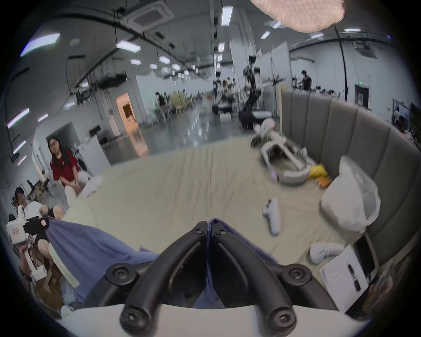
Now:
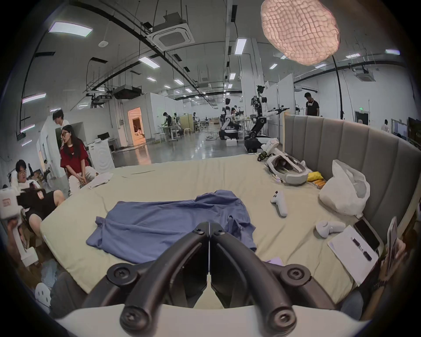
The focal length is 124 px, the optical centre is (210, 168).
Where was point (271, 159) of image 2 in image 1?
[266, 147]
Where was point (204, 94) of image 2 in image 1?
[193, 69]
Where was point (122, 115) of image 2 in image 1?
[110, 104]
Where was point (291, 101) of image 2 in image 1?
[287, 71]
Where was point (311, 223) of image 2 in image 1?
[307, 243]
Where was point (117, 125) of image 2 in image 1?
[107, 115]
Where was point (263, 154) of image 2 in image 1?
[257, 138]
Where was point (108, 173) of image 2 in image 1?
[98, 177]
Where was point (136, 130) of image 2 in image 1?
[128, 116]
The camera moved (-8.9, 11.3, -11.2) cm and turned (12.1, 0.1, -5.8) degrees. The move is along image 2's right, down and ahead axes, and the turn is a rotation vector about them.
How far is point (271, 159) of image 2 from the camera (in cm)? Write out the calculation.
Same point in image 1: (266, 147)
Lens distortion: too large to triangulate
Depth by eye ≈ 73.6 cm
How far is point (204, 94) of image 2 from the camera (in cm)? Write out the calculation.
Same point in image 1: (193, 69)
Lens distortion: too large to triangulate
Depth by eye ≈ 639.7 cm
